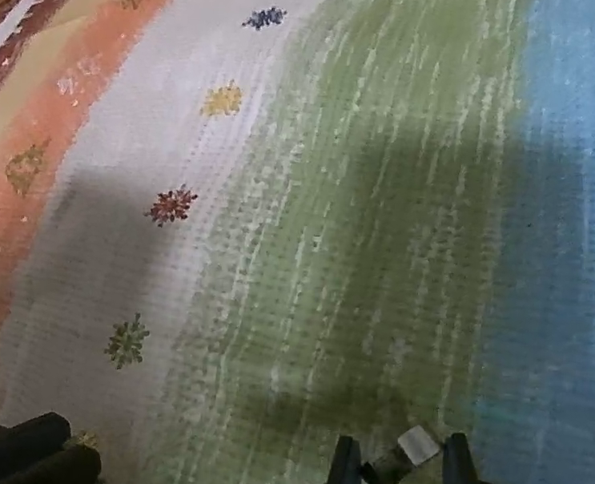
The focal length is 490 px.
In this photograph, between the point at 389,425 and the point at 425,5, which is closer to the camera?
the point at 389,425

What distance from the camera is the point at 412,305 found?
154 mm

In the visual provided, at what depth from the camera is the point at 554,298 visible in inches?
5.50

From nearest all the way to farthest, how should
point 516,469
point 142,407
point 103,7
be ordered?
1. point 516,469
2. point 142,407
3. point 103,7

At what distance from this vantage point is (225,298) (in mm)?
178

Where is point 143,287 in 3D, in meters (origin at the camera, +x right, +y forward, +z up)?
(-0.063, 0.194, -0.016)

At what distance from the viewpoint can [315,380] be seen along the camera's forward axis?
5.99 inches

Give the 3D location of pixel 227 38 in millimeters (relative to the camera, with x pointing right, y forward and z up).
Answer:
(-43, 259, 114)

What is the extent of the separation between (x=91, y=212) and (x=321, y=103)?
11.9cm

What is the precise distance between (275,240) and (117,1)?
11.50 inches

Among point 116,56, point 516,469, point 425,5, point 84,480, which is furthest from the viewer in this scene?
point 116,56

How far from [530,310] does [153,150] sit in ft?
0.598

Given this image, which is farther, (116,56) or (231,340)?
(116,56)

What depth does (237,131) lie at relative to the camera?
21.9 centimetres

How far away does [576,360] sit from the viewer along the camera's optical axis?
0.128 metres

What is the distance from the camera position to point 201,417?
0.521ft

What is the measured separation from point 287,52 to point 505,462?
0.206m

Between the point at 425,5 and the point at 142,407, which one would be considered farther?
the point at 425,5

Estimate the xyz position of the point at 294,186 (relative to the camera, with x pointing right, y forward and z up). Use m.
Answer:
(-0.002, 0.193, 0.022)

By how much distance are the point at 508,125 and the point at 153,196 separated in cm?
15.2

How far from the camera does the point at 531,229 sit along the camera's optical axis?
15.4cm

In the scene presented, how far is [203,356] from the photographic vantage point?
0.170m

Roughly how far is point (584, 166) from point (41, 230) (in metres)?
0.253
